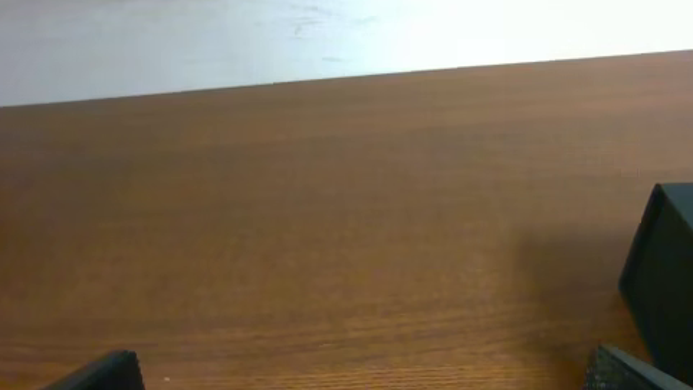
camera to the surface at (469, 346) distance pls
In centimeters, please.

About 27.2 cm.

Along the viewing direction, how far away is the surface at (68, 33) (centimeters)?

58.2 cm or so.

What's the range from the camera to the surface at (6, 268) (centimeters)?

I'd say 37.3 cm.

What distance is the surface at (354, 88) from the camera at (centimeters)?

It's 57.8 cm away.

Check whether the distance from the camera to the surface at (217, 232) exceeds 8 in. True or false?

True

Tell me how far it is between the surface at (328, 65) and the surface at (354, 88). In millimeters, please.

Around 51 mm, point to point.

